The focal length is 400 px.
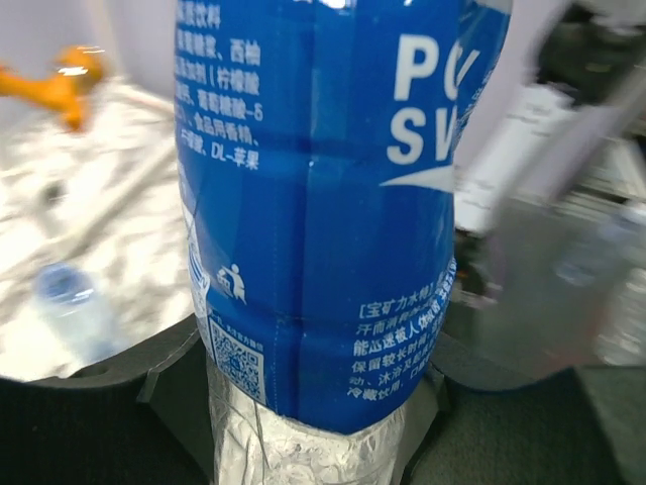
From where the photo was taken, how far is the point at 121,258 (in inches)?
23.14

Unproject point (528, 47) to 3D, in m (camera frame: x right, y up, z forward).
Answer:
(0.333, 0.329, 0.645)

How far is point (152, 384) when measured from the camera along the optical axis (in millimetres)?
70

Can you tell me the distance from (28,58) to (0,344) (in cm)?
53.6

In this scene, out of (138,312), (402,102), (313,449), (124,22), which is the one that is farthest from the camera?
(124,22)

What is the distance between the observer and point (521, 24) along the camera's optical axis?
2.057 feet

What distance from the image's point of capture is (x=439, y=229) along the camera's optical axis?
0.069m

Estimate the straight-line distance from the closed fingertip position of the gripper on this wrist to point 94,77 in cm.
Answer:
34.2

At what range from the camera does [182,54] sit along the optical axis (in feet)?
0.197

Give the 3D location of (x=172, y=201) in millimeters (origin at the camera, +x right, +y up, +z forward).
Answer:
(-263, 78, 672)

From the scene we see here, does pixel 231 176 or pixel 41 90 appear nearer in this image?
pixel 231 176

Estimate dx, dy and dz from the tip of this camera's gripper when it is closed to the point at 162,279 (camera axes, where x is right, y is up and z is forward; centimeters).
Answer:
(-23.4, -2.8, 42.9)

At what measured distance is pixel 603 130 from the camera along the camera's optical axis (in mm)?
705

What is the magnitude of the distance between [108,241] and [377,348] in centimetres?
63.2

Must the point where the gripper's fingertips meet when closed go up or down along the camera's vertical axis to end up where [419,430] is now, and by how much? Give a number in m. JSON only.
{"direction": "down", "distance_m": 0.019}

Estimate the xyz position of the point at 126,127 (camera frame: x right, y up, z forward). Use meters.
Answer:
(-0.389, 0.233, 0.765)

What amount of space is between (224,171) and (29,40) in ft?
2.960

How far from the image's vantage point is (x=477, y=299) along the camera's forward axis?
0.652 meters

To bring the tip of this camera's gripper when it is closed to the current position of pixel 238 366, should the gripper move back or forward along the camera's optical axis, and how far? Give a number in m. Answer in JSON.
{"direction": "back", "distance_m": 0.072}

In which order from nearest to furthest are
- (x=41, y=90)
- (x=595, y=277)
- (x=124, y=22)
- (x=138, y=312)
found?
1. (x=41, y=90)
2. (x=138, y=312)
3. (x=595, y=277)
4. (x=124, y=22)

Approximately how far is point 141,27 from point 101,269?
1.679 feet

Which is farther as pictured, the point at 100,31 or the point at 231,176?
the point at 100,31

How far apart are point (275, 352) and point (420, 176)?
0.039 meters

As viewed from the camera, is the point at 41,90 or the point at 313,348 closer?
the point at 313,348

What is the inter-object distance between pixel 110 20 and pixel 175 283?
0.583 metres

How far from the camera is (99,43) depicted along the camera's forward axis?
0.750m

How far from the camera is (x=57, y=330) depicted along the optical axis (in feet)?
1.292
